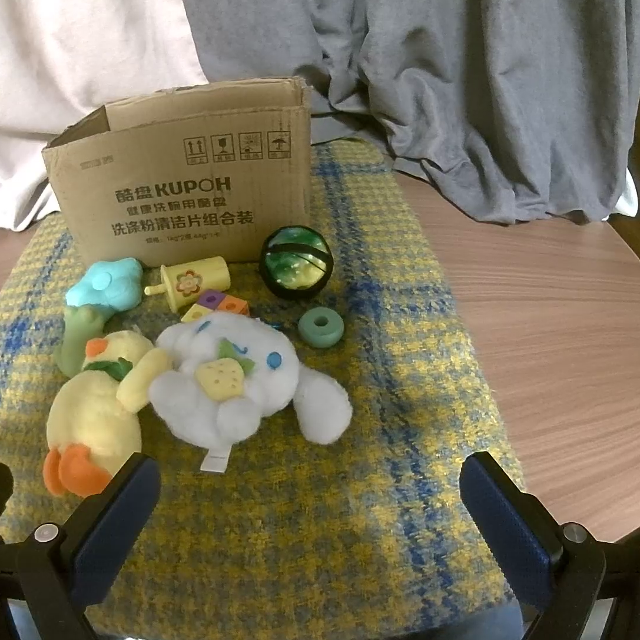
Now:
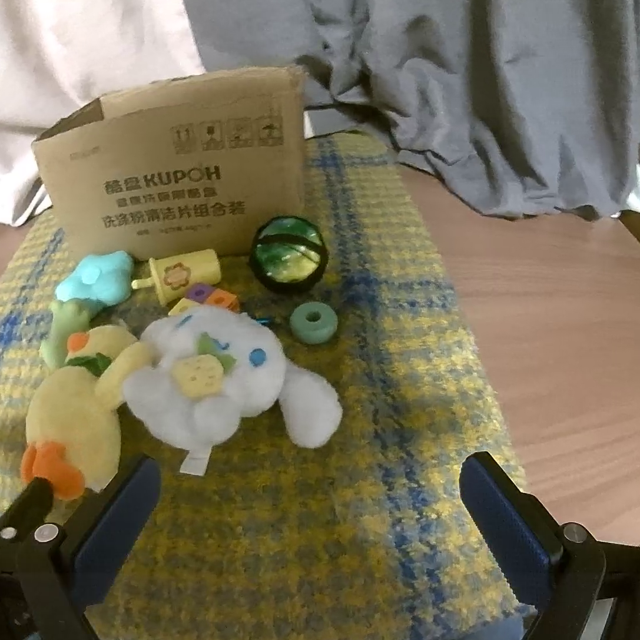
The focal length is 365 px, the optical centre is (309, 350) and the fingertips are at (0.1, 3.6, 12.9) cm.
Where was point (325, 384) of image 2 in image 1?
[336, 385]
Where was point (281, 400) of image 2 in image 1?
[294, 401]
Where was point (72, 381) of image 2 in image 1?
[94, 385]
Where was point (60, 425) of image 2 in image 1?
[85, 428]
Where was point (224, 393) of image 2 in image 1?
[246, 395]
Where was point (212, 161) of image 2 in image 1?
[223, 172]
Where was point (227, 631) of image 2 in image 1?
[250, 621]
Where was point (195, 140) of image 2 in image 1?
[206, 152]
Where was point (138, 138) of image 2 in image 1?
[150, 149]
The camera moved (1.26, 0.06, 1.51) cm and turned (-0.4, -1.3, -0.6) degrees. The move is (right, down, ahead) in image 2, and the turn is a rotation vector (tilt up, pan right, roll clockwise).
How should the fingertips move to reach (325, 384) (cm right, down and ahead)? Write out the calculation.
In image 1: (336, 385)
Lens distortion: small
With the camera's turn undone = (336, 385) rotated by (0.4, 1.3, 0.6) degrees = (344, 383)
Disparity in x = 344 - 325 = 19 px
Pixels from centre = 344 - 309 = 35 px
Depth = (focal length * move right - pixels from centre * move ahead) / disparity = (365 * 1.26 - 35 * 1.51) / 19 = (459.9 - 52.85) / 19 = 407.05 / 19 = 21.4 cm
Right of the camera = (x - centre x) * depth / focal length = (325 - 309) * 21.4 / 365 = 0.9 cm
Down from the camera = (y - centre y) * depth / focal length = (384 - 350) * 21.4 / 365 = 2.0 cm
From the fingertips = (right, down, depth) - fingertips = (0.9, 2.0, 21.4) - (0.1, 3.6, 12.9) = (0.8, -1.6, 8.5) cm
Between the fingers? no
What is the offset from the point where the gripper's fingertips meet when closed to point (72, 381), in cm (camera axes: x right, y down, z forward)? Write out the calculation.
In image 1: (94, 385)
Lens distortion: too large to triangulate
Estimated depth ≈ 17.7 cm
Right of the camera ≈ -13.7 cm
Down from the camera ≈ 1.8 cm
From the fingertips = (right, down, depth) - fingertips = (-13.7, 1.8, 17.7) - (0.1, 3.6, 12.9) = (-13.8, -1.8, 4.8) cm
Between the fingers? no
